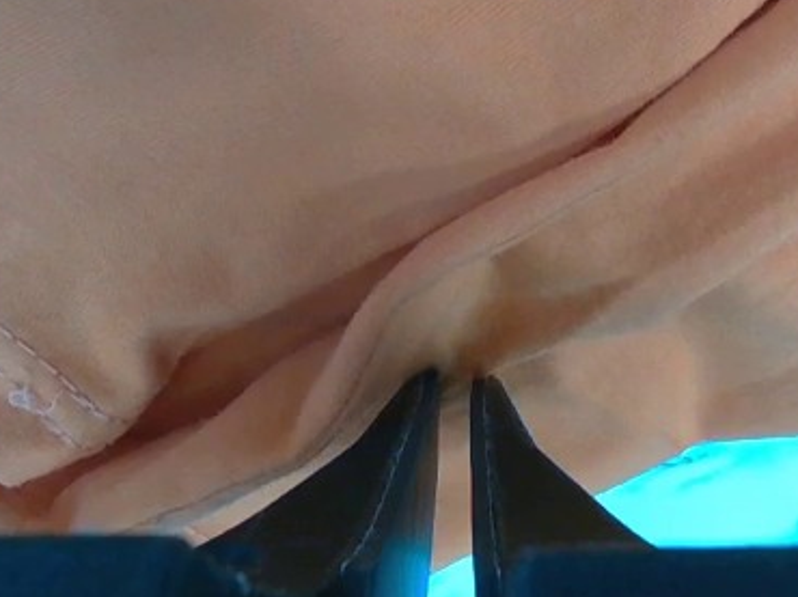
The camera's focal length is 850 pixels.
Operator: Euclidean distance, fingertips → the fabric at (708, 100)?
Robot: Estimated at 3 in.
